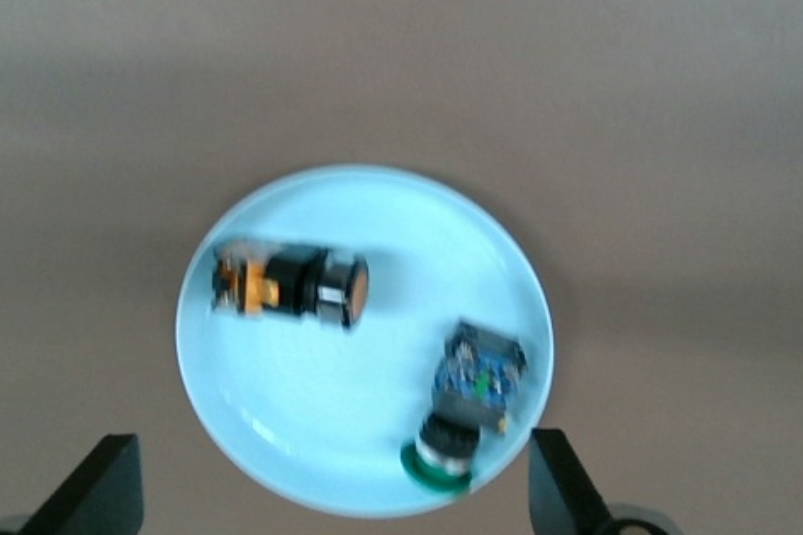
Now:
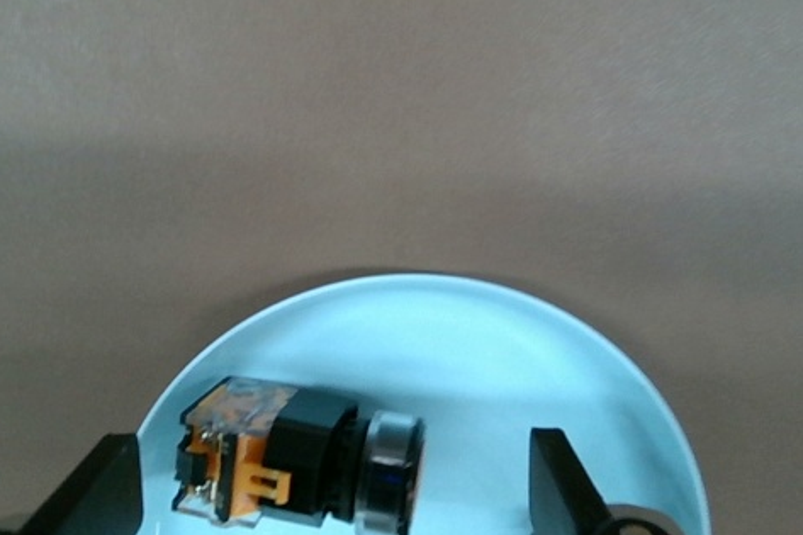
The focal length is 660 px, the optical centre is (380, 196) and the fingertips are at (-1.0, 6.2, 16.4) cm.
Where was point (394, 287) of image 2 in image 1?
[351, 175]
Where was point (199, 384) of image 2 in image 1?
[226, 237]
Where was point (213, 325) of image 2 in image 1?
[234, 200]
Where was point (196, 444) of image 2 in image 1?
[223, 272]
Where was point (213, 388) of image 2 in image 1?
[234, 240]
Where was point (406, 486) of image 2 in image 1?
[345, 296]
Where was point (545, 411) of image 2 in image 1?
[452, 261]
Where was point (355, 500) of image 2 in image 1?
[317, 304]
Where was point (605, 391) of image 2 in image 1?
[488, 248]
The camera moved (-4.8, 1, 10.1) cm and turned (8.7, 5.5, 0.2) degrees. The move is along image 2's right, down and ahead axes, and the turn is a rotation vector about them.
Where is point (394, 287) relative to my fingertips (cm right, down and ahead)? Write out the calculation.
In image 1: (351, 175)
Lens distortion: small
Without the rotation = (351, 175) rotated by (-8.7, -5.5, -0.2) degrees = (287, 276)
Disparity in x = 287 − 394 = -107 px
Pixels from centre = 287 − 380 = -93 px
Depth = (focal length × move right − pixels from centre × move ahead) / disparity = (660 × (-4.8) − (-93) × 10.1) / (-107) = (-3168 − (-939.3)) / (-107) = -2228.7 / (-107) = 20.8 cm
Right of the camera = (x − centre x) × depth / focal length = (394 − 380) × 20.8 / 660 = 0.4 cm
Down from the camera = (y − centre y) × depth / focal length = (287 − 196) × 20.8 / 660 = 2.9 cm
From the fingertips = (right, down, depth) − fingertips = (0.4, 2.9, 20.8) − (-1.0, 6.2, 16.4) = (1.4, -3.3, 4.4) cm
Would closing now pinch that exact spot? no
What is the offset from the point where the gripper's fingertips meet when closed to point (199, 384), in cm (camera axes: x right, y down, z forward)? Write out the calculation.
In image 1: (226, 237)
Lens distortion: small
Without the rotation = (226, 237) rotated by (-8.7, -5.5, -0.2) degrees = (153, 343)
Disparity in x = 153 − 199 = -46 px
Pixels from centre = 153 − 380 = -227 px
Depth = (focal length × move right − pixels from centre × move ahead) / disparity = (660 × (-4.8) − (-227) × 10.1) / (-46) = (-3168 − (-2292.7)) / (-46) = -875.3 / (-46) = 19.0 cm
Right of the camera = (x − centre x) × depth / focal length = (199 − 380) × 19.0 / 660 = -5.2 cm
Down from the camera = (y − centre y) × depth / focal length = (384 − 196) × 19.0 / 660 = 5.4 cm
From the fingertips = (right, down, depth) − fingertips = (-5.2, 5.4, 19.0) − (-1.0, 6.2, 16.4) = (-4.2, -0.8, 2.6) cm
Would closing now pinch that exact spot? no
